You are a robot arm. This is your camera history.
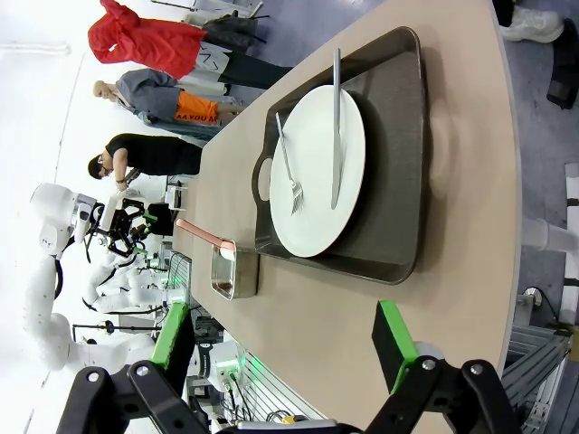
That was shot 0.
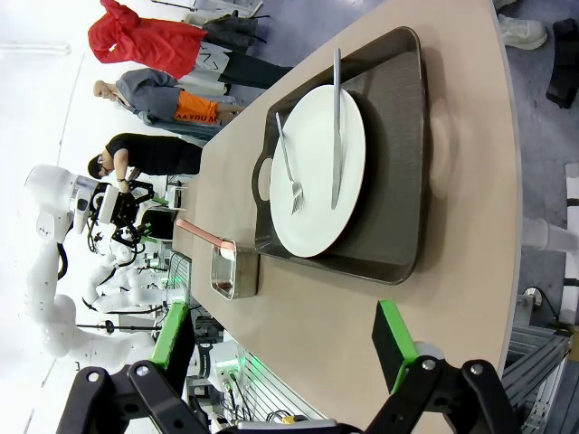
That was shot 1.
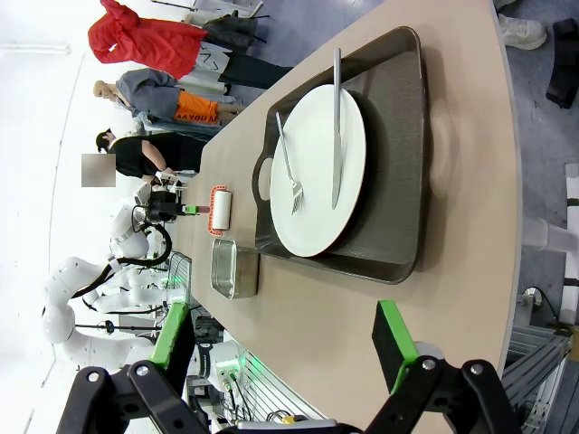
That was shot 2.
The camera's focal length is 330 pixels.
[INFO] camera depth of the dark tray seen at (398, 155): 35.5 centimetres
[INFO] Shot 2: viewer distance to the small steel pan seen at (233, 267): 66.3 centimetres
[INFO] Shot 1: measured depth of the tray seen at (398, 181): 35.2 centimetres
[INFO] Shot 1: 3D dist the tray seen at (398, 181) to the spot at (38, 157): 514.1 centimetres
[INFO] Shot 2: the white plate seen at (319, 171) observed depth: 47.8 centimetres
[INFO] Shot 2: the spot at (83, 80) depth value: 399.9 centimetres
